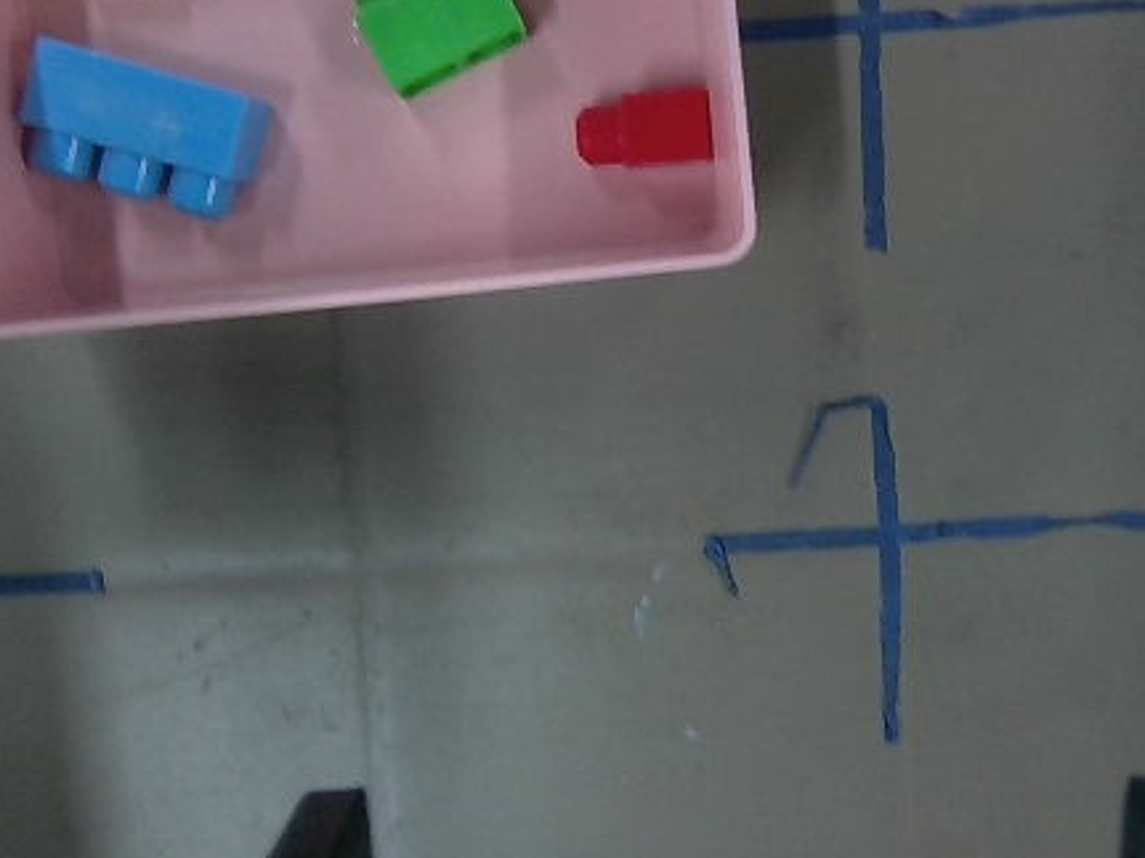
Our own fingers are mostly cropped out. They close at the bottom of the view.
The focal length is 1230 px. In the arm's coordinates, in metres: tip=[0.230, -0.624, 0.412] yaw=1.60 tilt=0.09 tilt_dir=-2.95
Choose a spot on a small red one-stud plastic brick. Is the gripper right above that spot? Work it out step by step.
Small red one-stud plastic brick: at (657, 128)
Going straight down, the gripper lands at: (691, 483)
Gap right in the picture ≈ -0.013 m
Gap up in the picture ≈ 0.158 m
Picture right, in the arm's axes = (cos(yaw), sin(yaw)) = (cos(1.60), sin(1.60)) = (-0.029, 1.000)
Picture up, in the arm's axes = (-sin(yaw), cos(yaw)) = (-1.000, -0.029)
Move = gap right × picture right + gap up × picture up = -0.013 × (-0.029, 1.000) + 0.158 × (-1.000, -0.029) = (-0.158, -0.018) m
Target = tip + move = (0.230, -0.624) + (-0.158, -0.018) = (0.072, -0.642) m
Length of the move = √((-0.158)² + (-0.018)²) = 0.159 m
Lined up (within 0.02 m)? 0.159 ≥ 0.02, so no
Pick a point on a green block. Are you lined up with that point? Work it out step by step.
Green block: at (439, 22)
Going straight down, the gripper lands at: (691, 483)
Gap right in the picture ≈ -0.105 m
Gap up in the picture ≈ 0.203 m
Picture right, in the arm's axes = (cos(yaw), sin(yaw)) = (cos(1.60), sin(1.60)) = (-0.029, 1.000)
Picture up, in the arm's axes = (-sin(yaw), cos(yaw)) = (-1.000, -0.029)
Move = gap right × picture right + gap up × picture up = -0.105 × (-0.029, 1.000) + 0.203 × (-1.000, -0.029) = (-0.200, -0.111) m
Target = tip + move = (0.230, -0.624) + (-0.200, -0.111) = (0.030, -0.735) m
Length of the move = √((-0.200)² + (-0.111)²) = 0.229 m
Lined up (within 0.02 m)? 0.229 ≥ 0.02, so no
